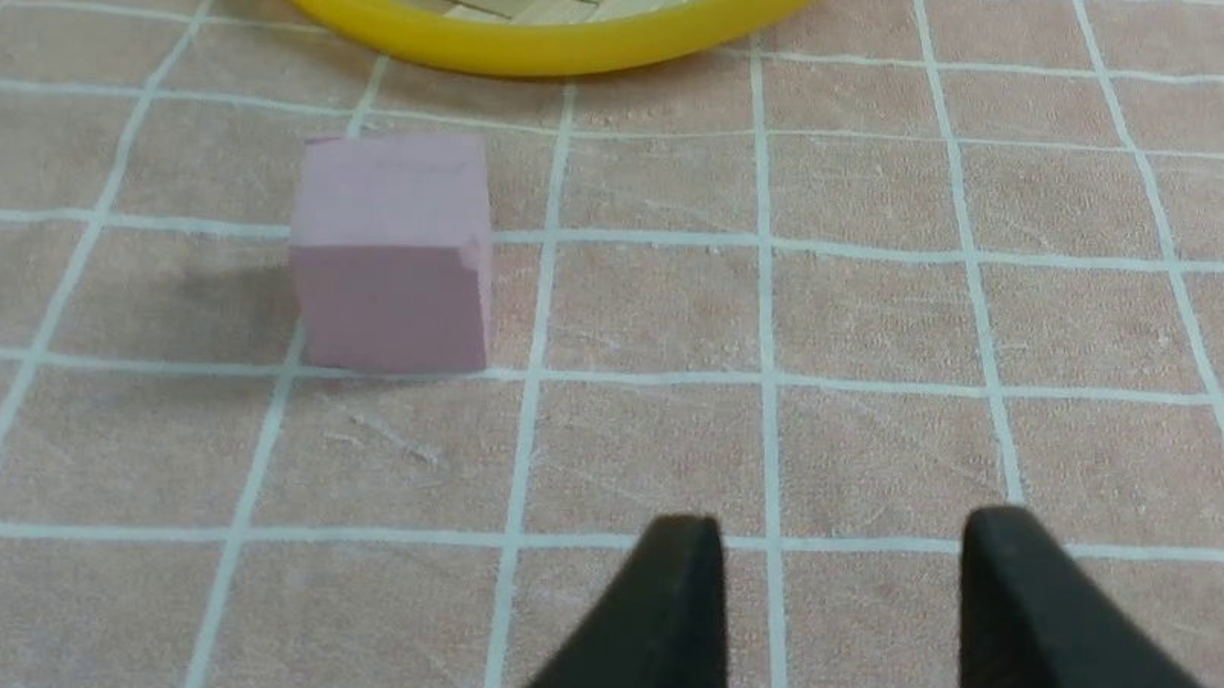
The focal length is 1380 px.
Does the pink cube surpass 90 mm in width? No
